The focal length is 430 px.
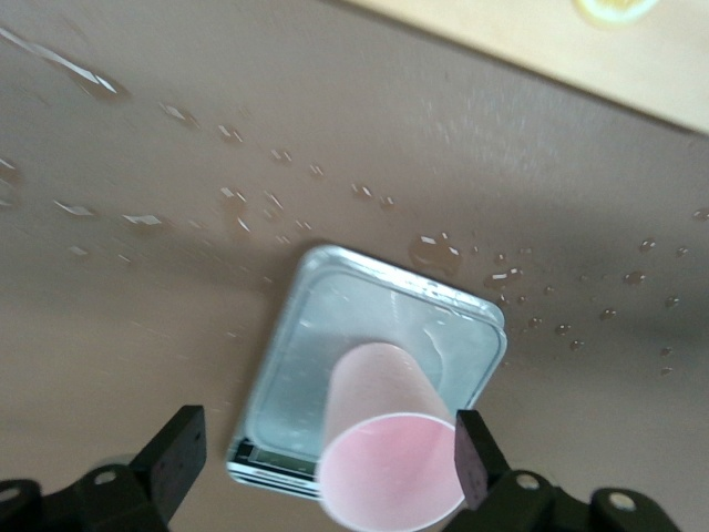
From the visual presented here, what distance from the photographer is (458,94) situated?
260 millimetres

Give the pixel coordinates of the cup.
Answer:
(388, 459)

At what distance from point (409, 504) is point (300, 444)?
10.1 cm

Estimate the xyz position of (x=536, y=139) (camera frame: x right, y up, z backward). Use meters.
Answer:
(0.114, 0.084, -0.273)

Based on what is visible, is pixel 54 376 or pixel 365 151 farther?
pixel 54 376

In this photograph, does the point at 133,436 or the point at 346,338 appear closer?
the point at 346,338

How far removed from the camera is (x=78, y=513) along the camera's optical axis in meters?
0.097

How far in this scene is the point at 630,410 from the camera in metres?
0.359

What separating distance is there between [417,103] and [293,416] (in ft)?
0.708

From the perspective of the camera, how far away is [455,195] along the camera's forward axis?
0.282m

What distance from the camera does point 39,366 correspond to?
0.994 feet

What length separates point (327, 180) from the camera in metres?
0.272

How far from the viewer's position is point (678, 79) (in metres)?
0.260

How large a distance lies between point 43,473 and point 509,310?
383mm

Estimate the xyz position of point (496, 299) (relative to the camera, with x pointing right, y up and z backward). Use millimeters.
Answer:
(101, -21, -311)

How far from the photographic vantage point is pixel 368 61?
24.9 centimetres

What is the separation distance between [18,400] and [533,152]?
1.319ft

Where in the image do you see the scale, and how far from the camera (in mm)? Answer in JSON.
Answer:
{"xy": [322, 334], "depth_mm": 267}

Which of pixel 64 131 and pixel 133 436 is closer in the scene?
pixel 64 131
